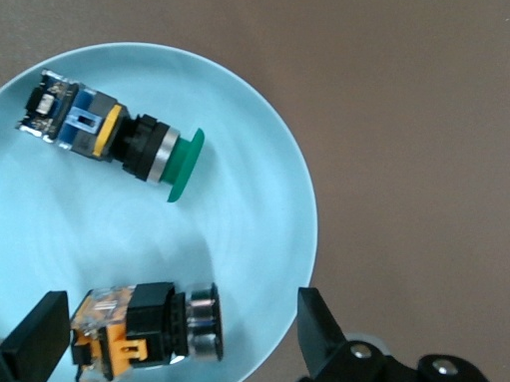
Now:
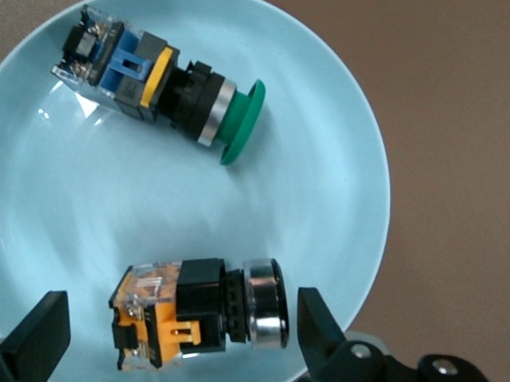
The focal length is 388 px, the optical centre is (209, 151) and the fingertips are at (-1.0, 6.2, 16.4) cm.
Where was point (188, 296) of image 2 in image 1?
[136, 318]
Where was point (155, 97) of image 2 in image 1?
[105, 148]
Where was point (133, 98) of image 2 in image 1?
[87, 149]
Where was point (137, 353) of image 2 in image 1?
[92, 368]
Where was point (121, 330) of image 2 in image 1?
[78, 349]
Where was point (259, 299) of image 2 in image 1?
[198, 319]
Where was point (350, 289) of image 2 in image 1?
[286, 306]
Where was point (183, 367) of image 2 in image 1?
[133, 379]
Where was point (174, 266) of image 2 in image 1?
[128, 290]
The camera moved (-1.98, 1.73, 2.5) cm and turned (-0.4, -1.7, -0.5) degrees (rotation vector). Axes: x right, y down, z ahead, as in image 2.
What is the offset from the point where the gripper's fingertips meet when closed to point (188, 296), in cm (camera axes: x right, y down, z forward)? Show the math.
Match in image 1: (136, 318)
Lens distortion: small
Without the rotation = (136, 318) rotated by (0.4, 1.7, 0.5) degrees = (147, 313)
Shift in x = 147 - 188 = -41 px
Pixels from centre = 147 - 209 = -62 px
Depth = (focal length * move right - pixels from centre * move ahead) / shift = (388 * (-1.98) - (-62) * 2.5) / (-41) = (-768.24 - (-155)) / (-41) = -613.24 / (-41) = 15.0 cm
Right of the camera = (x - centre x) * depth / focal length = (188 - 209) * 15.0 / 388 = -0.8 cm
Down from the camera = (y - centre y) * depth / focal length = (296 - 151) * 15.0 / 388 = 5.6 cm
From the fingertips = (right, down, depth) - fingertips = (-0.8, 5.6, 15.0) - (-1.0, 6.2, 16.4) = (0.2, -0.6, -1.4) cm
Between the fingers? yes
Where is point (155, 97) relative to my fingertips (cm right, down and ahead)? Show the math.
Match in image 1: (105, 148)
Lens distortion: small
Without the rotation = (105, 148) rotated by (0.4, 1.7, 0.5) degrees = (117, 144)
Shift in y = 144 - 97 = 47 px
Pixels from centre = 144 - 151 = -7 px
Depth = (focal length * move down - pixels from centre * move ahead) / shift = (388 * 1.73 - (-7) * 2.5) / 47 = (671.24 - (-17.5)) / 47 = 688.74 / 47 = 14.7 cm
Right of the camera = (x - centre x) * depth / focal length = (155 - 209) * 14.7 / 388 = -2.0 cm
Down from the camera = (y - centre y) * depth / focal length = (97 - 151) * 14.7 / 388 = -2.0 cm
From the fingertips = (right, down, depth) - fingertips = (-2.0, -2.0, 14.7) - (-1.0, 6.2, 16.4) = (-1.0, -8.2, -1.7) cm
Between the fingers? no
